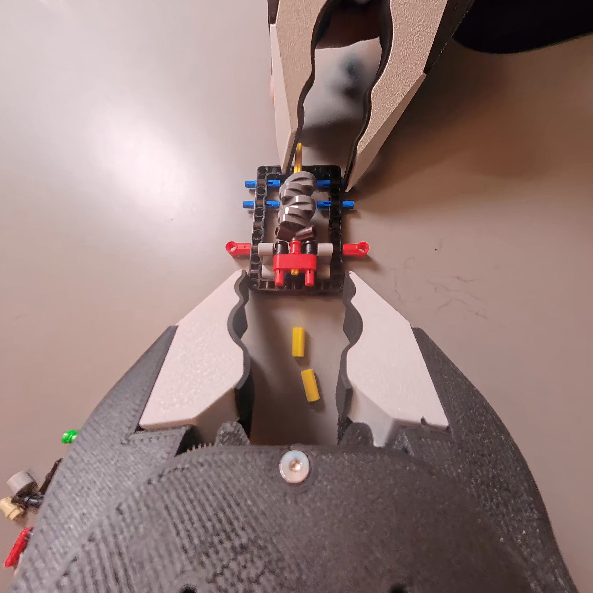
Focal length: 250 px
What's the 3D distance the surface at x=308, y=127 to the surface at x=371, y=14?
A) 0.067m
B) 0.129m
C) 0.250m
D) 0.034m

A

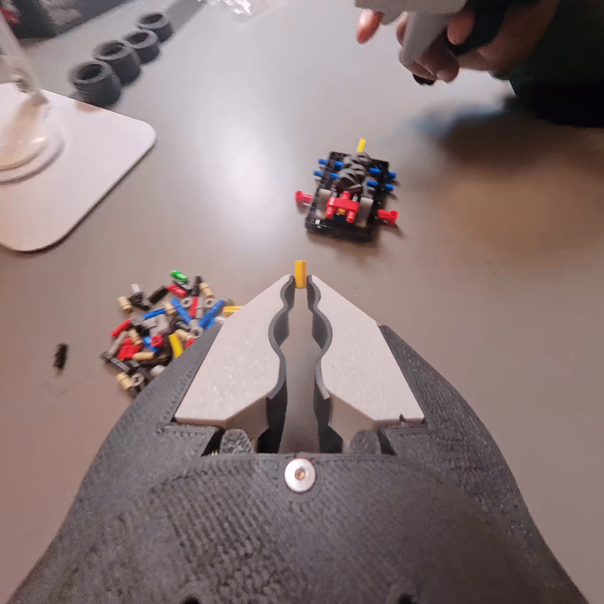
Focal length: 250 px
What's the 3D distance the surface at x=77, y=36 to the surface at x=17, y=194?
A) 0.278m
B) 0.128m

A

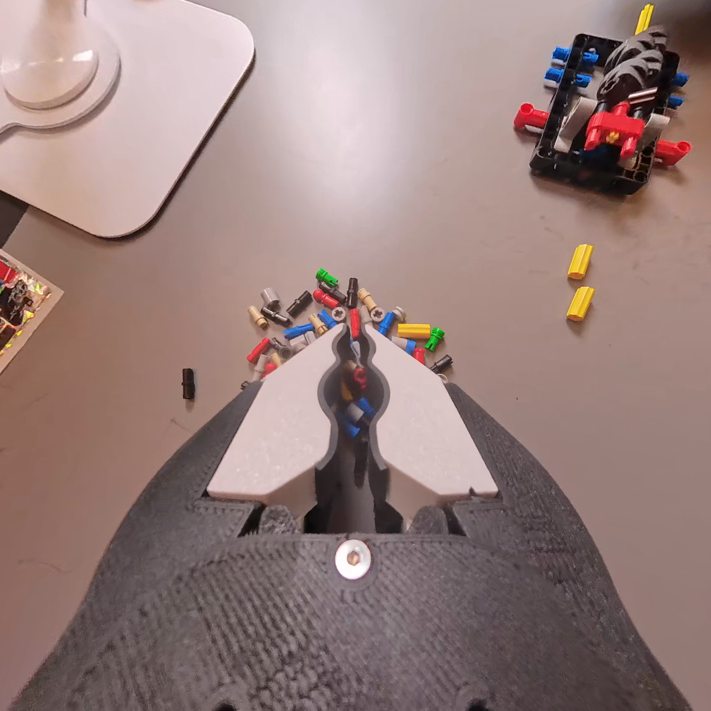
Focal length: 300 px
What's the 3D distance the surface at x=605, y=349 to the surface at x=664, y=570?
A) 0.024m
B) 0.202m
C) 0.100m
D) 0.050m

C

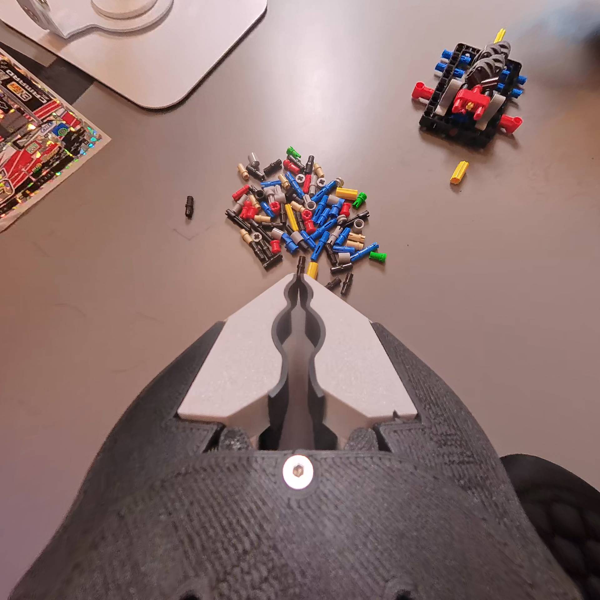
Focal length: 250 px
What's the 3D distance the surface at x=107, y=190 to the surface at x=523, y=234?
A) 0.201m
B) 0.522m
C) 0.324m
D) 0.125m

C

